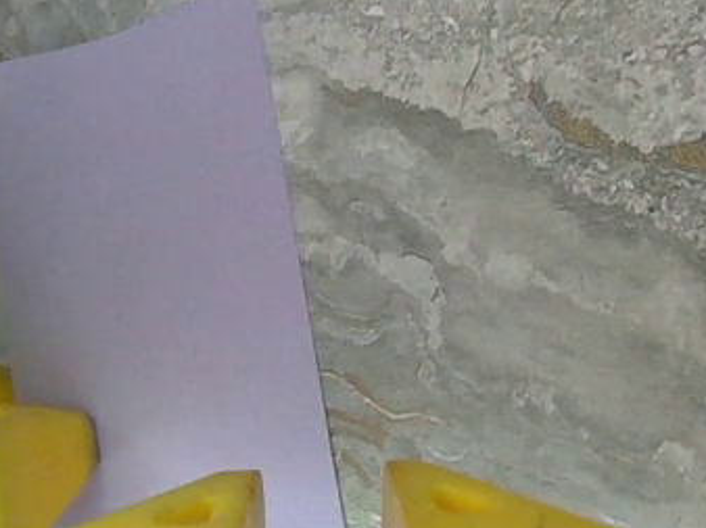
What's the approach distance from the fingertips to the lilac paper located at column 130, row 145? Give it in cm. 10.9 cm.
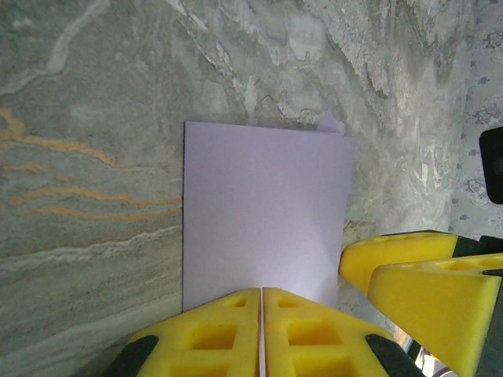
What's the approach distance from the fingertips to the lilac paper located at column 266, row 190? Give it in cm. 2.0 cm.
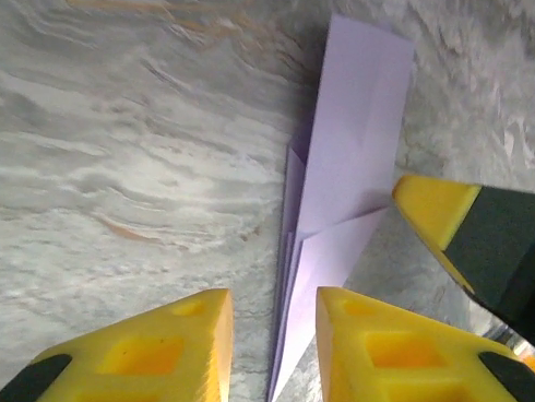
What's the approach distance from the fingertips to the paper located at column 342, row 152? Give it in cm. 13.2 cm.
